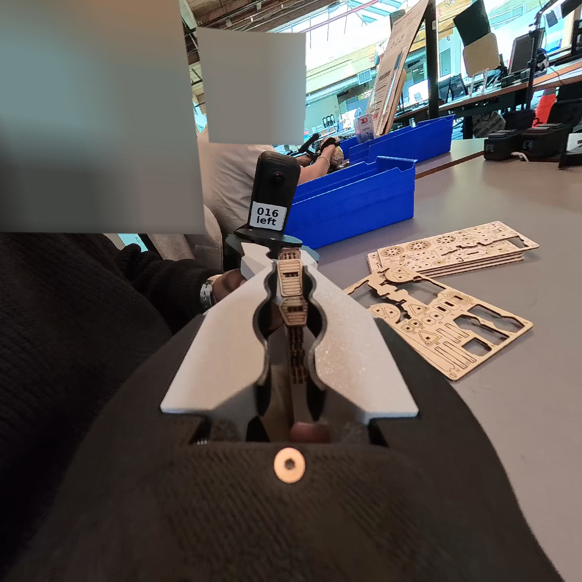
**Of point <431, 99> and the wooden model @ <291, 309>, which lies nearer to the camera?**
wooden model @ <291, 309>

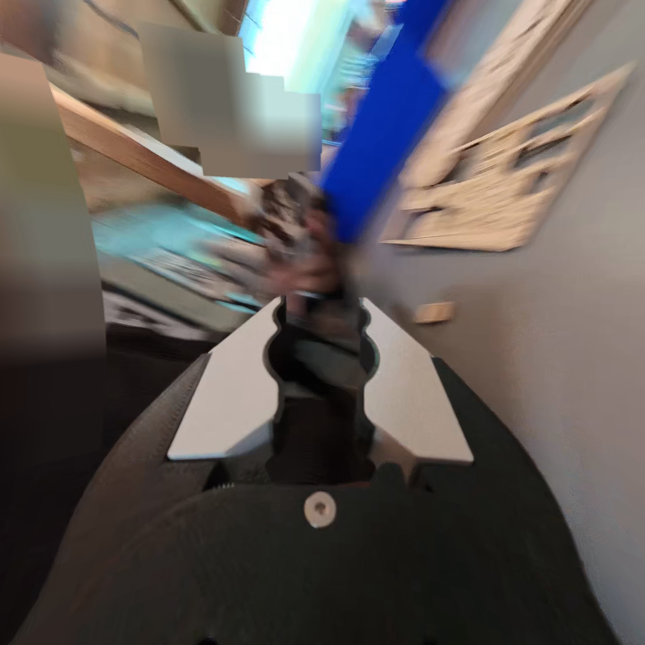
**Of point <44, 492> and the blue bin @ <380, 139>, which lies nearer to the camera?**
point <44, 492>

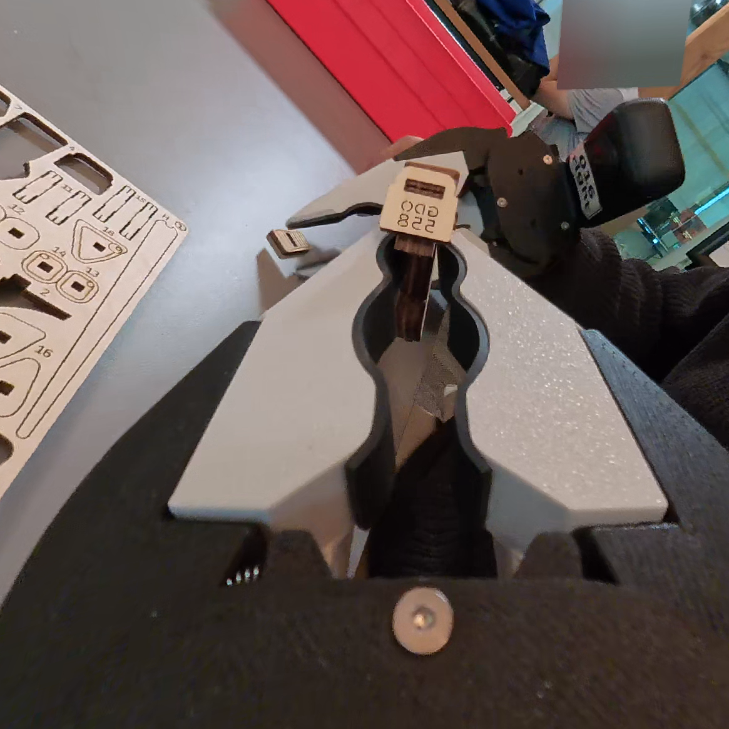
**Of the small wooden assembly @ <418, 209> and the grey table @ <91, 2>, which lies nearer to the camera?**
small wooden assembly

